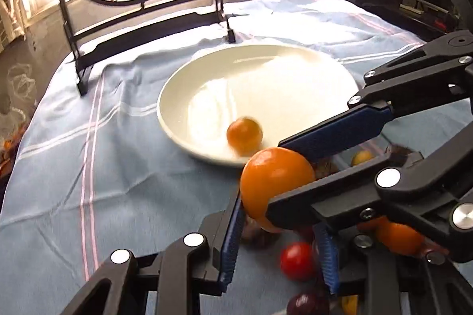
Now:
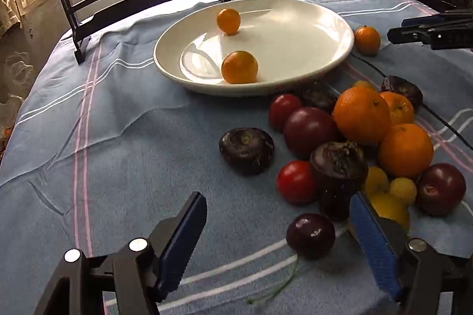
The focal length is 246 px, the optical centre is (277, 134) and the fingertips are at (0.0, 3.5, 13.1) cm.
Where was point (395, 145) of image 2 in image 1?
[390, 229]
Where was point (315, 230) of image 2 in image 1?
[312, 309]
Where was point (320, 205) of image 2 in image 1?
[317, 282]
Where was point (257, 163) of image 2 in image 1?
[261, 241]
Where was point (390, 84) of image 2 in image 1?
[392, 155]
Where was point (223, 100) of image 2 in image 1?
[228, 170]
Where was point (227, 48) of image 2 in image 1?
[231, 103]
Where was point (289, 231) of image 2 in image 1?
[289, 306]
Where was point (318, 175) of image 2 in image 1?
[318, 257]
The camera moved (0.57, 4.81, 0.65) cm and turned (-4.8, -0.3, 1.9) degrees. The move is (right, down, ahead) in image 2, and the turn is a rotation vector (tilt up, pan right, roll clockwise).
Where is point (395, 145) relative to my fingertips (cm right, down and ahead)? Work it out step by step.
In image 1: (390, 229)
Lens distortion: too large to triangulate
Depth by eye: about 16.2 cm
Right of the camera: about 8.4 cm
Down from the camera: about 0.8 cm
Offset = (right, down, depth) - fingertips = (8.4, 0.8, 16.2) - (0.0, 3.5, 13.1) = (8.4, -2.7, 3.1) cm
Between the fingers? no
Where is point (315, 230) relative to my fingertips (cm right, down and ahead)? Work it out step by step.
In image 1: (312, 309)
Lens distortion: too large to triangulate
Depth by eye: about 13.6 cm
Right of the camera: about 2.2 cm
Down from the camera: about 5.7 cm
Offset = (right, down, depth) - fingertips = (2.2, 5.7, 13.6) - (0.0, 3.5, 13.1) = (2.2, 2.2, 0.5) cm
Between the fingers? no
